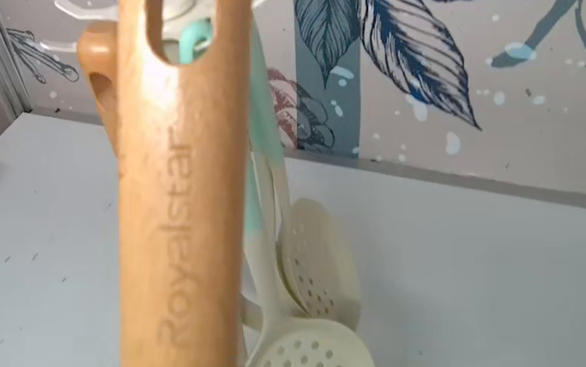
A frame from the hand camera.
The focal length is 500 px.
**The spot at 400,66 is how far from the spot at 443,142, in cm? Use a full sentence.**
The distance of the spot at 443,142 from the spot at 400,66 is about 11.2 centimeters.

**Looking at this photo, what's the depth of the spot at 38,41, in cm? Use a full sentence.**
The spot at 38,41 lies at roughly 77.6 centimeters from the camera.

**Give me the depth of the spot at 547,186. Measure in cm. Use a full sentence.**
In this image, the depth of the spot at 547,186 is roughly 70.6 centimeters.

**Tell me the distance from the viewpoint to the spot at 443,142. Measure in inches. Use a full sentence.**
Along the camera's viewing axis, the spot at 443,142 is 28.0 inches out.

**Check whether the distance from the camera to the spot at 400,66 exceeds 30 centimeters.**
Yes

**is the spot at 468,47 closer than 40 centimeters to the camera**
No

